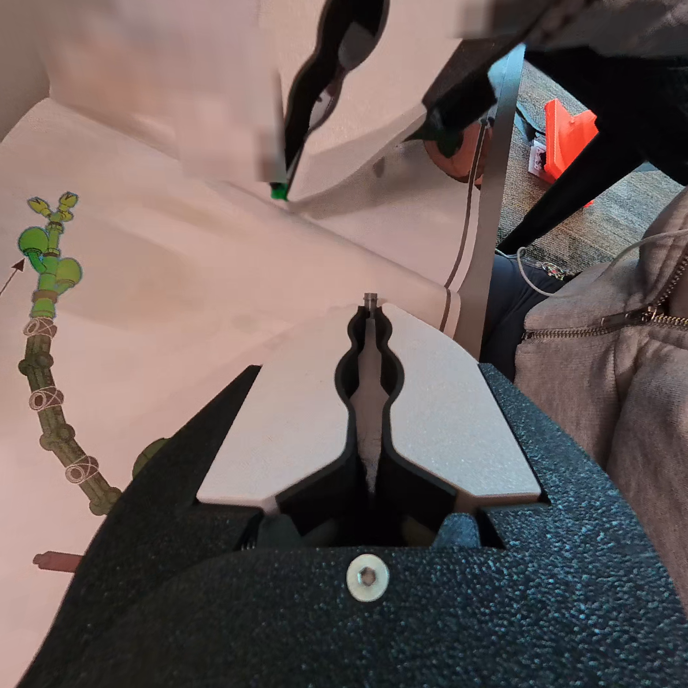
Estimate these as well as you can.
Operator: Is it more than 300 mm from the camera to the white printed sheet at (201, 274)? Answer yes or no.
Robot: No.
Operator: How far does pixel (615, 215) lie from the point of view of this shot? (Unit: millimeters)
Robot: 1310 mm.
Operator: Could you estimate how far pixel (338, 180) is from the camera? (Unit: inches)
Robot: 4.9 in.
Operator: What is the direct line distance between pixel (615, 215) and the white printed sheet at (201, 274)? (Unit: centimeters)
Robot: 170.1 cm.
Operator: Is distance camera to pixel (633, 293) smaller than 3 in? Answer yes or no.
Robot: No.
